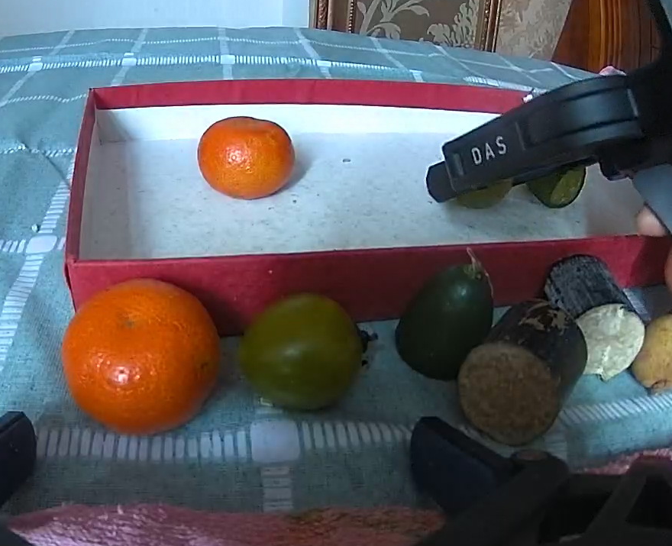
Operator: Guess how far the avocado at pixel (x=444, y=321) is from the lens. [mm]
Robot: 179 mm
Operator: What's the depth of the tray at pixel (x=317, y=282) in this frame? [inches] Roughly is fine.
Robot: 7 in
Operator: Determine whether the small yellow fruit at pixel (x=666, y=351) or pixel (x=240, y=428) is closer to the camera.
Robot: pixel (x=240, y=428)
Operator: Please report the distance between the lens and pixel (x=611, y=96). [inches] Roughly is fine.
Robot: 7 in
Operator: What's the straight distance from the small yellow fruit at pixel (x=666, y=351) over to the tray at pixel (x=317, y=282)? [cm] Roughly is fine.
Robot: 13 cm
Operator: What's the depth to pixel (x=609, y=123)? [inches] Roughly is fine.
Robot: 7 in
